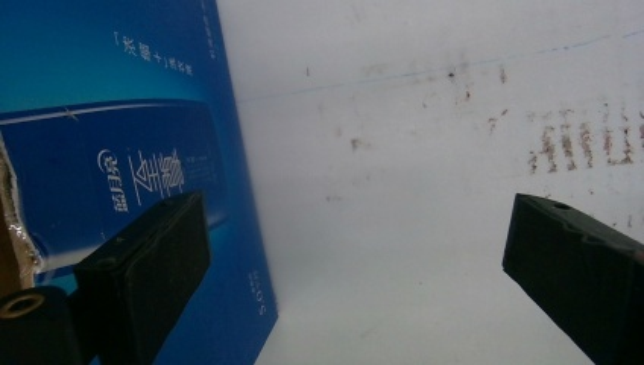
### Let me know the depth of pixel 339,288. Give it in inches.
approximately 9.6 in

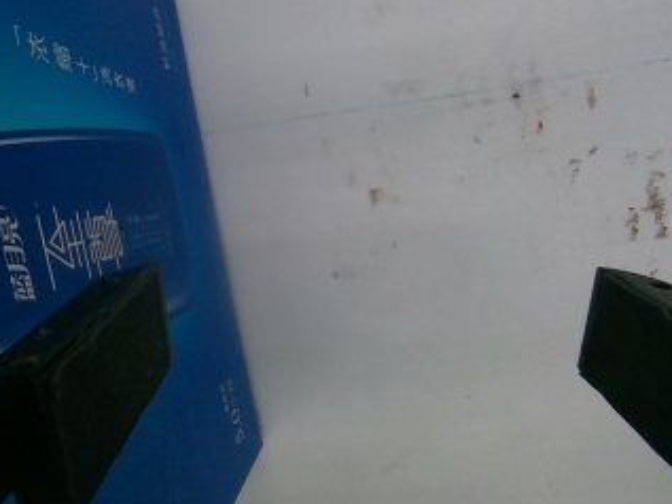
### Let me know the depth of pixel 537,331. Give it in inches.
approximately 8.8 in

